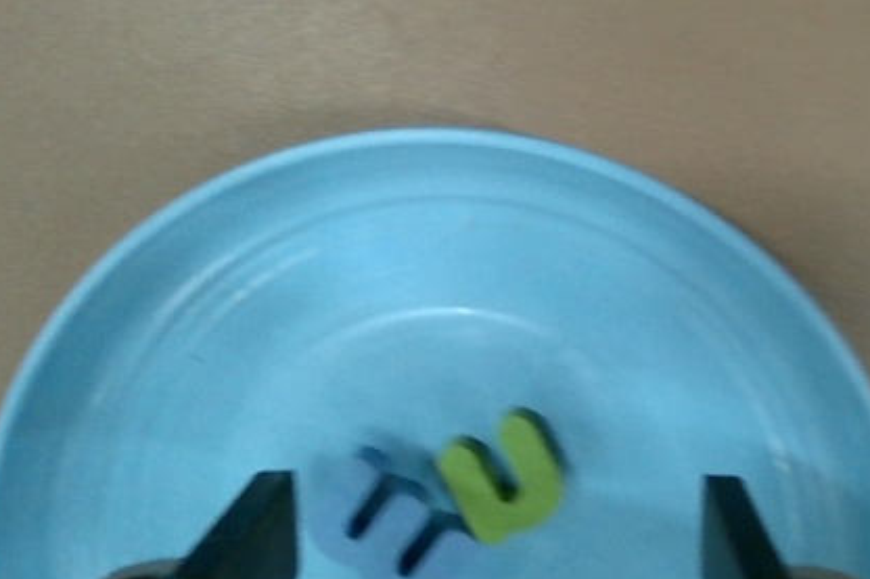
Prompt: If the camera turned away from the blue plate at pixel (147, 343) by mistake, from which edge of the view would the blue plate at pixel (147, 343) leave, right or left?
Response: left

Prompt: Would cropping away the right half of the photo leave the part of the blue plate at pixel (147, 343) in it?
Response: yes

